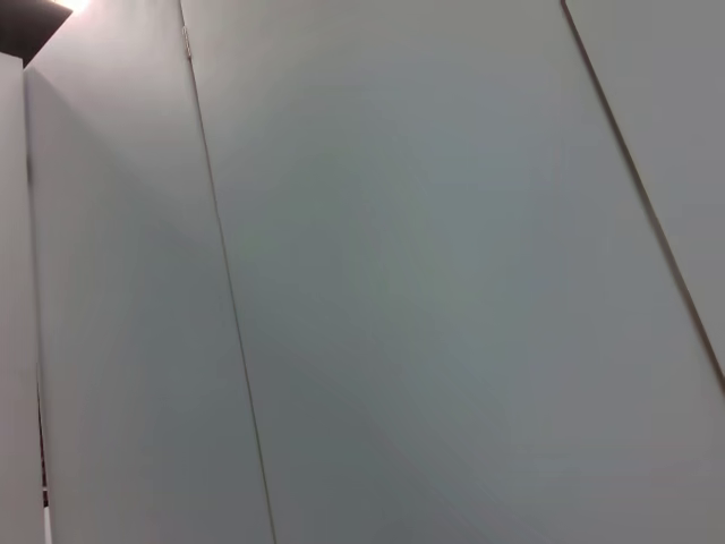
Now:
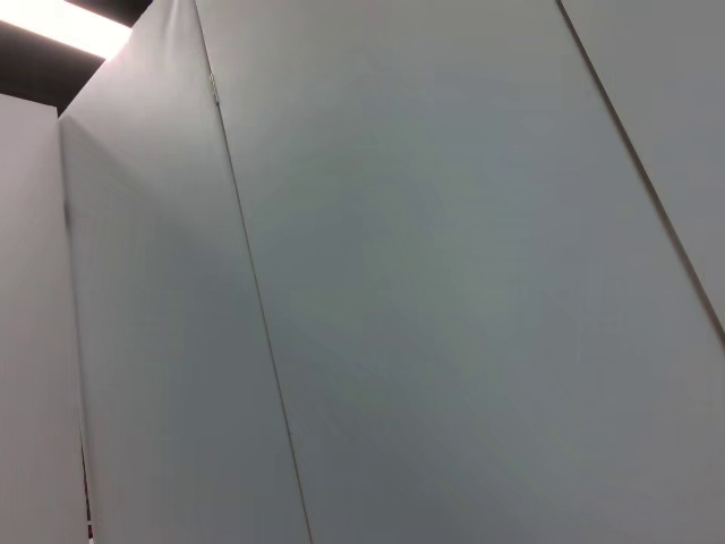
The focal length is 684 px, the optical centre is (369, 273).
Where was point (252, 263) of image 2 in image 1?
[219, 229]
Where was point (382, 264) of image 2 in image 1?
[354, 235]
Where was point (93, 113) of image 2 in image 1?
[60, 66]
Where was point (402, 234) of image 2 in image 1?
[376, 204]
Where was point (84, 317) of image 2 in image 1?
[44, 278]
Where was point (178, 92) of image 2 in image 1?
[149, 46]
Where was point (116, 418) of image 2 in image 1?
[74, 383]
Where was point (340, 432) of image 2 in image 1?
[304, 405]
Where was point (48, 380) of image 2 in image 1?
[4, 341]
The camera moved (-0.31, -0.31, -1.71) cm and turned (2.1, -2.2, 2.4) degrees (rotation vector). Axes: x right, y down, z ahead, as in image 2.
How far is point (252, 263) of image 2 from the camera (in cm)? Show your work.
Match in image 1: (219, 229)
Lens distortion: small
With the camera's turn undone = (219, 229) rotated by (-2.1, 2.2, -2.4) degrees = (245, 260)
Disparity in x = 245 - 252 = -7 px, too small to triangulate
Depth ≈ 73.5 cm
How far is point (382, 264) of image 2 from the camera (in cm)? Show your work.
Match in image 1: (354, 235)
Lens distortion: small
With the camera's turn undone = (354, 235) rotated by (-2.1, 2.2, -2.4) degrees = (379, 260)
Disparity in y = 260 - 264 = -4 px, too small to triangulate
Depth ≈ 61.3 cm
